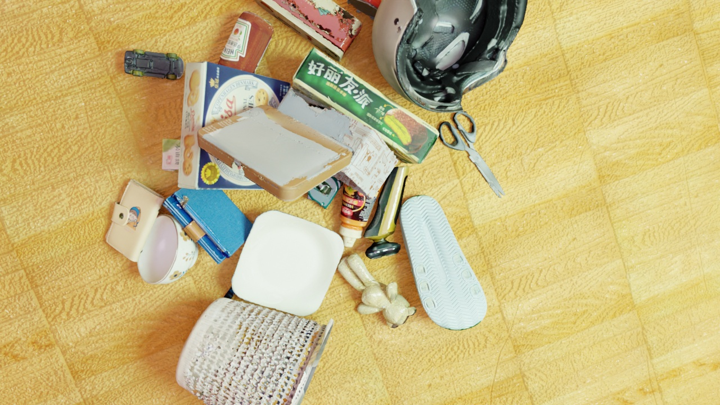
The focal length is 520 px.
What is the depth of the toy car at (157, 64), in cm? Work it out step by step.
Edge pixels: (124, 61), (184, 67)
Physical span ≈ 9.7 cm
Apparent span = √((184 - 124)² + (67 - 61)²) = 60 px
Depth = focal length × physical span / apparent span = 520 × 9.7 / 60 = 84.1 cm
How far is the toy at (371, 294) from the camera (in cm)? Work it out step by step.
Edge pixels: (340, 259), (413, 314)
Physical span ≈ 15.9 cm
Apparent span = √((413 - 340)² + (314 - 259)²) = 91 px
Depth = focal length × physical span / apparent span = 520 × 15.9 / 91 = 90.9 cm
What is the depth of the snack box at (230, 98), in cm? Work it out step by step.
Edge pixels: (232, 67), (232, 189)
Physical span ≈ 18.8 cm
Apparent span = 189 - 67 = 122 px
Depth = focal length × physical span / apparent span = 520 × 18.8 / 122 = 80.1 cm
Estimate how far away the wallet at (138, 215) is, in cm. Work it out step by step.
Edge pixels: (147, 187), (118, 251)
Physical span ≈ 11.6 cm
Apparent span = √((147 - 118)² + (251 - 187)²) = 70 px
Depth = focal length × physical span / apparent span = 520 × 11.6 / 70 = 86.2 cm
